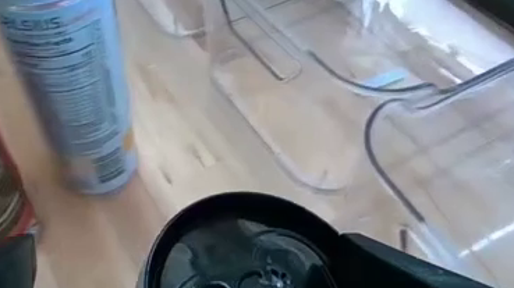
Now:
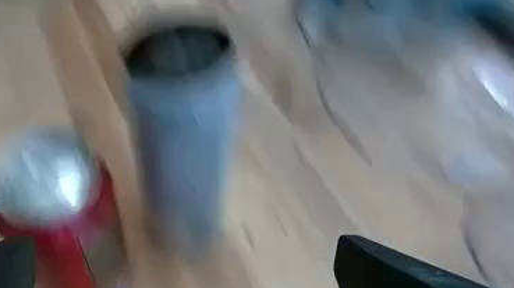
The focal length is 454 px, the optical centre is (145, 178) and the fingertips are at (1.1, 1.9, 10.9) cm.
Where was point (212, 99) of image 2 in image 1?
[88, 9]
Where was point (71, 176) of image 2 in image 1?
out of view
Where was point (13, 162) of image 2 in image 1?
out of view
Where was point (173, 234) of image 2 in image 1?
[83, 179]
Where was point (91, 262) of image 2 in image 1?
out of view
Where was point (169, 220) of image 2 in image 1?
[76, 165]
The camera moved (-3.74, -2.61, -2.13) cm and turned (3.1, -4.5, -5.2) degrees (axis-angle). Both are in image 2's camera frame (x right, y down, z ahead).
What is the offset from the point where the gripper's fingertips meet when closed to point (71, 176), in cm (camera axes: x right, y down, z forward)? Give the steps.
Same point in image 1: out of view, so can't triangulate
Depth by eye ≈ 22.3 cm
Right of the camera = (x - centre x) · depth / focal length = (71 - 145) · 22.3 / 454 = -3.6 cm
Down from the camera = (y - centre y) · depth / focal length = (176 - 178) · 22.3 / 454 = -0.1 cm
Offset = (right, down, depth) - fingertips = (-3.6, -0.1, 22.3) - (1.1, 1.9, 10.9) = (-4.7, -2.0, 11.4) cm
If I closed now, would that point be between the fingertips? no
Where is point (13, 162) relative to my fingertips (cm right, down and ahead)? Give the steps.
Same point in image 1: out of view, so can't triangulate
Depth by eye ≈ 23.2 cm
Right of the camera = (x - centre x) · depth / focal length = (13 - 145) · 23.2 / 454 = -6.7 cm
Down from the camera = (y - centre y) · depth / focal length = (162 - 178) · 23.2 / 454 = -0.8 cm
Offset = (right, down, depth) - fingertips = (-6.7, -0.8, 23.2) - (1.1, 1.9, 10.9) = (-7.8, -2.7, 12.3) cm
If I closed now, would that point be between the fingertips? no
